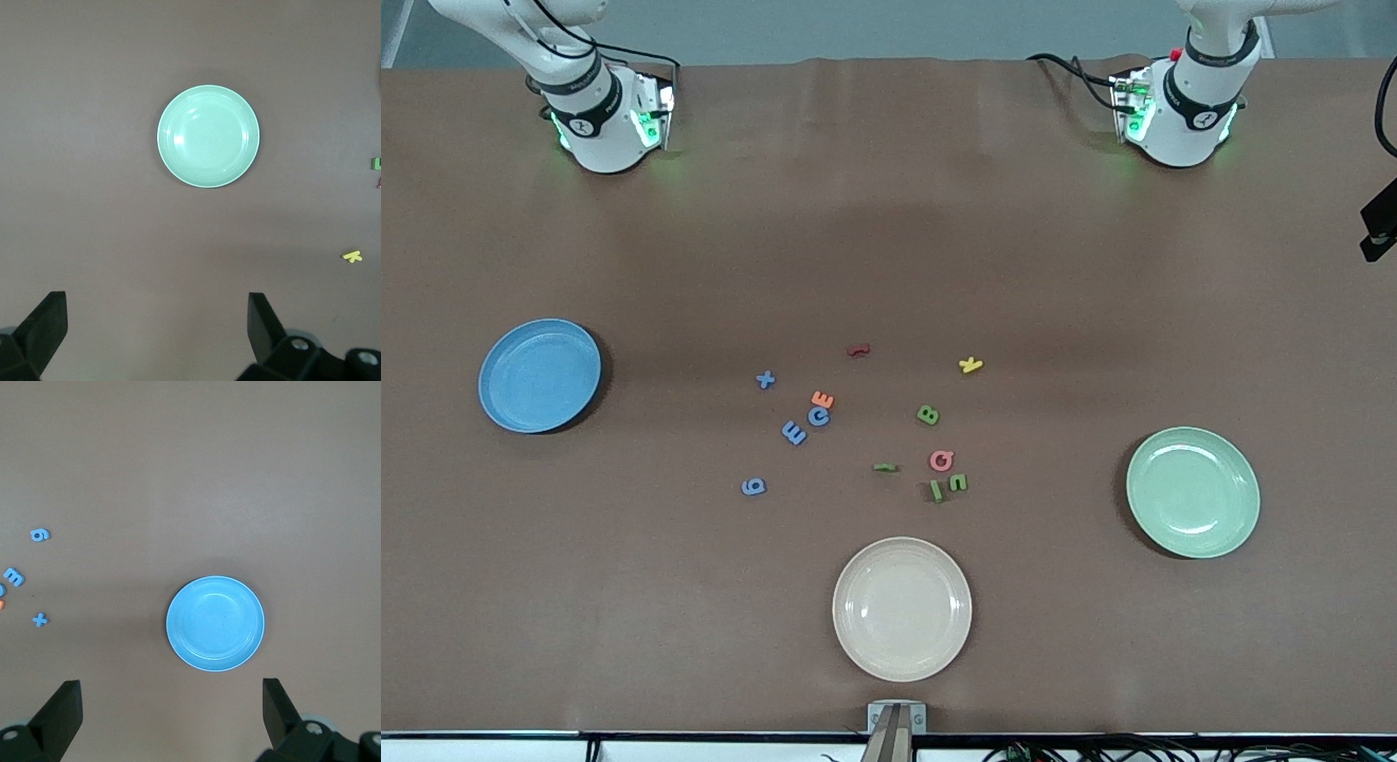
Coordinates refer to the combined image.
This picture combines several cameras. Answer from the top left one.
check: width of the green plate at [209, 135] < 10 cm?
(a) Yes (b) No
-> b
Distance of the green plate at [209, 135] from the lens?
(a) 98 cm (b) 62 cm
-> b
